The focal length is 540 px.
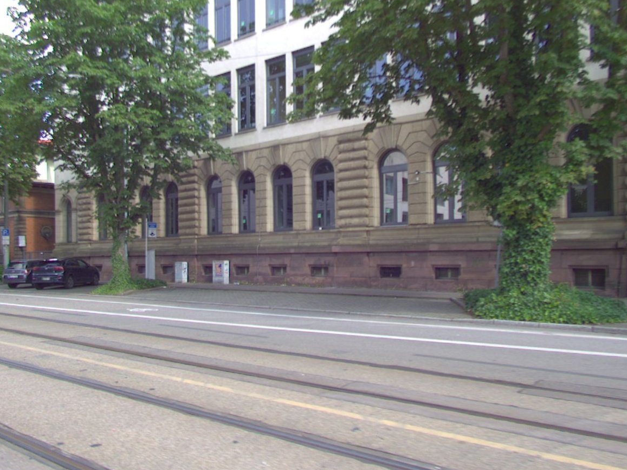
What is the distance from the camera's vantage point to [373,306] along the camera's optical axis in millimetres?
15683

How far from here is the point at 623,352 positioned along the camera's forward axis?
27.9 feet

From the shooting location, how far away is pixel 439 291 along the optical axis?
1973 centimetres

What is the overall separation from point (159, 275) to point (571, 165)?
2192cm

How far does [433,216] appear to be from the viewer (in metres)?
20.5

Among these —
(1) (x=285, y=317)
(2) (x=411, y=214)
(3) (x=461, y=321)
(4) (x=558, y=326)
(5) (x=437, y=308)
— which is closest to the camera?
(4) (x=558, y=326)

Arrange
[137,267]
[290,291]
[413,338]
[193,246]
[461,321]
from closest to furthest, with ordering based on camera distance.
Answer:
[413,338] < [461,321] < [290,291] < [193,246] < [137,267]

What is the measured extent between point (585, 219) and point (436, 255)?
4815 millimetres

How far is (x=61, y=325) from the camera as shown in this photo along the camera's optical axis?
1146 cm

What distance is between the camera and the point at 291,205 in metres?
26.8

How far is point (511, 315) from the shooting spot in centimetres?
1209

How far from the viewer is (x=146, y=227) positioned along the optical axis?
25.6 metres

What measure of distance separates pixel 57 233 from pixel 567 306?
113ft

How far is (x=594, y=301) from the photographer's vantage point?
13520 millimetres

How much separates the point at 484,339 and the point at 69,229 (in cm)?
3444

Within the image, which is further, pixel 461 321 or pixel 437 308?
pixel 437 308

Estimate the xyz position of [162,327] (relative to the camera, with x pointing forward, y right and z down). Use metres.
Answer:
(11.15, -3.18, 1.89)

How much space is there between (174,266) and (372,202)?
11.9m

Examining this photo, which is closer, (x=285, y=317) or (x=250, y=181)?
(x=285, y=317)

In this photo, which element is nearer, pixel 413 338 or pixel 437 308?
pixel 413 338

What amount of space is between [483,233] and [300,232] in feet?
25.7

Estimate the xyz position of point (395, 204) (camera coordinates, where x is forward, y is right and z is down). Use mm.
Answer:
(24717, 3656, -1321)

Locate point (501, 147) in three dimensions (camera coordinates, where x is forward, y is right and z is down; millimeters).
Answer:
(13120, 4365, -1984)
